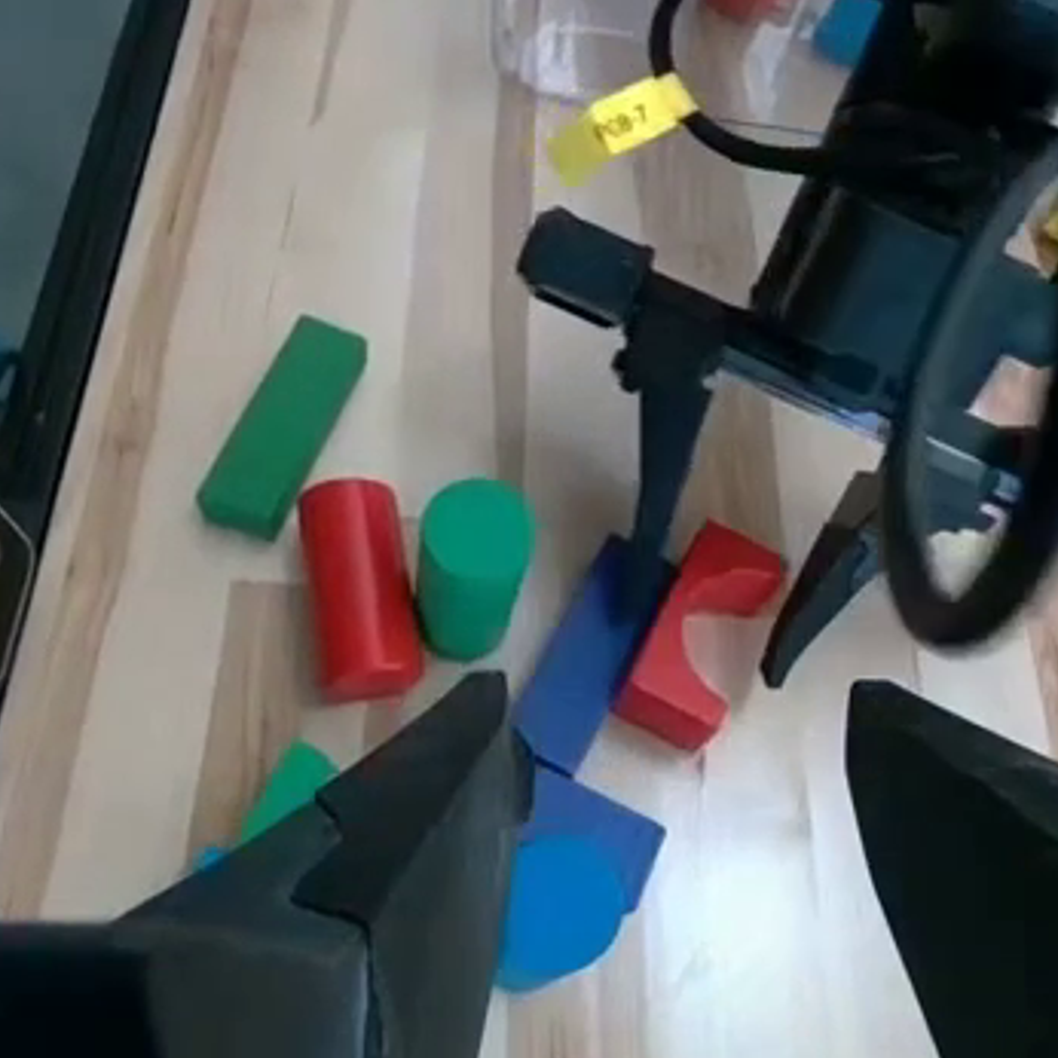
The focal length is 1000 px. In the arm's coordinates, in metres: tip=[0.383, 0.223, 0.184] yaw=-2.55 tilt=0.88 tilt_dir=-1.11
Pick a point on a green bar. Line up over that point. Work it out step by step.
Green bar: at (282, 426)
Spot straight below the gripper: (561, 907)
Error right in the picture ~ -0.087 m
Error up in the picture ~ 0.145 m
Picture right, in the arm's axes = (cos(yaw), sin(yaw)) = (cos(-2.55), sin(-2.55)) = (-0.830, -0.558)
Picture up, in the arm's axes = (-sin(yaw), cos(yaw)) = (0.558, -0.830)
Move = error right * picture right + error up * picture up = -0.087 * (-0.830, -0.558) + 0.145 * (0.558, -0.830) = (0.153, -0.072) m
Target = tip + move = (0.383, 0.223) + (0.153, -0.072) = (0.536, 0.151) m
Distance to move = sqrt(0.153**2 + (-0.072)**2) = 0.169 m
Already lined up (within 0.02 m)? 0.169 >= 0.02, so no
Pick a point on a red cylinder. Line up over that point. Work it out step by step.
Red cylinder: at (356, 588)
Spot straight below the gripper: (561, 907)
Error right in the picture ~ -0.056 m
Error up in the picture ~ 0.087 m
Picture right, in the arm's axes = (cos(yaw), sin(yaw)) = (cos(-2.55), sin(-2.55)) = (-0.830, -0.558)
Picture up, in the arm's axes = (-sin(yaw), cos(yaw)) = (0.558, -0.830)
Move = error right * picture right + error up * picture up = -0.056 * (-0.830, -0.558) + 0.087 * (0.558, -0.830) = (0.095, -0.041) m
Target = tip + move = (0.383, 0.223) + (0.095, -0.041) = (0.478, 0.182) m
Distance to move = sqrt(0.095**2 + (-0.041)**2) = 0.103 m
Already lined up (within 0.02 m)? 0.103 >= 0.02, so no
